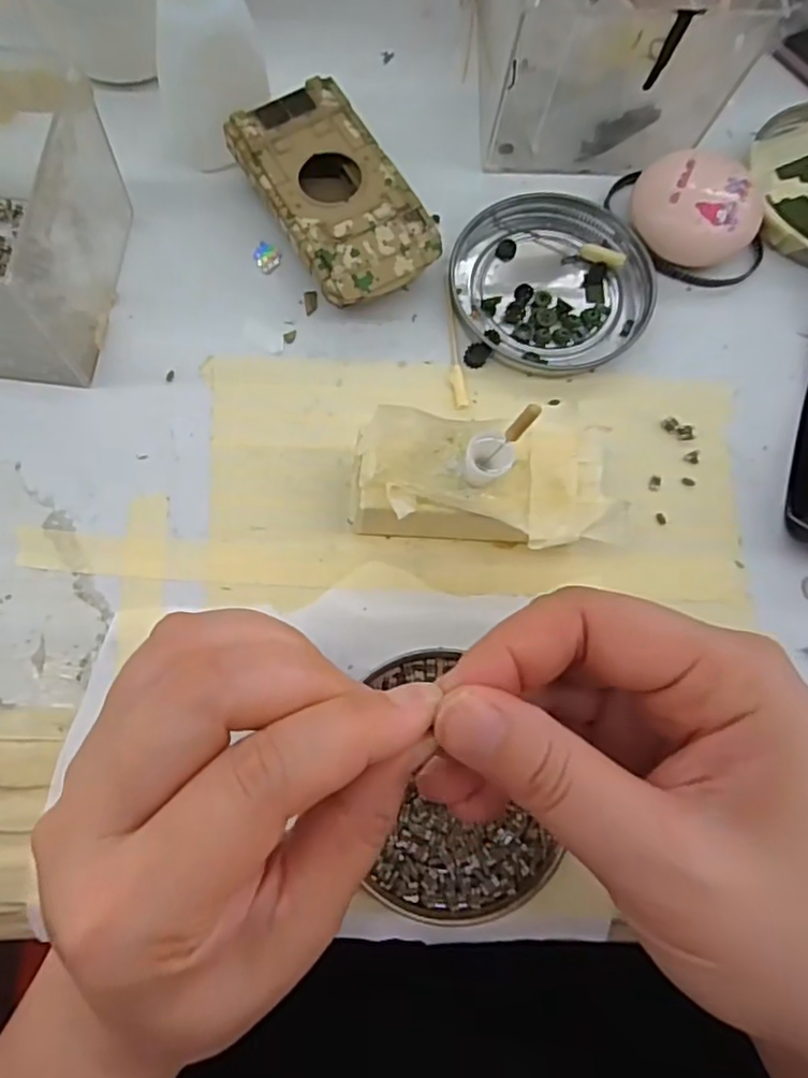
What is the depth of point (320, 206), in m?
0.258
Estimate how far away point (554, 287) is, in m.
0.263
